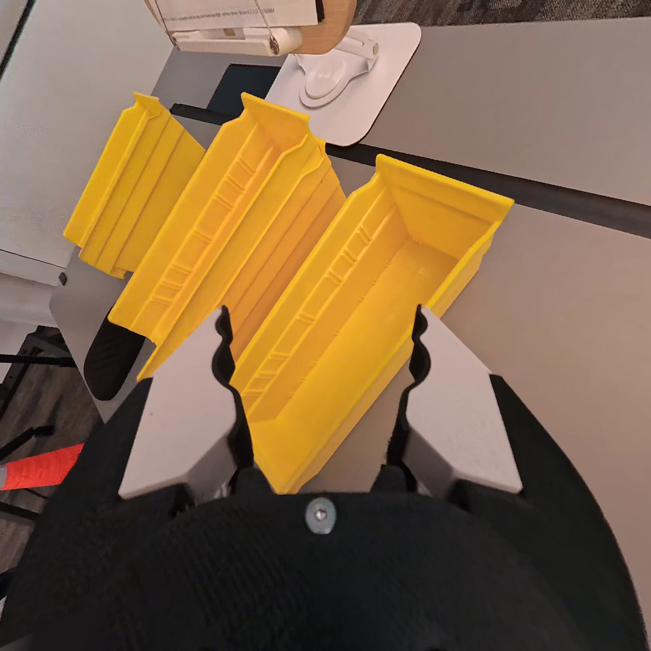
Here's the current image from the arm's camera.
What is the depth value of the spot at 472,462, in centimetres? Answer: I'd say 6.2 centimetres.
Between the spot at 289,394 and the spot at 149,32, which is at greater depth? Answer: The spot at 149,32 is deeper.
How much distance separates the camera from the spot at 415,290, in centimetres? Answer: Estimated at 27.8 centimetres.
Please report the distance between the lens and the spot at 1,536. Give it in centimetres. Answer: About 206.1 centimetres.
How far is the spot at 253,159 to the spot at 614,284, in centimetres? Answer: Looks like 35.3 centimetres.
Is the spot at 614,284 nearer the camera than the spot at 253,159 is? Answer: yes
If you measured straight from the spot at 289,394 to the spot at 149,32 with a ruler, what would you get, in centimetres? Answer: Just about 322.0 centimetres.
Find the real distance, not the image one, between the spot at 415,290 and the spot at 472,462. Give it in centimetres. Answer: About 23.3 centimetres apart.
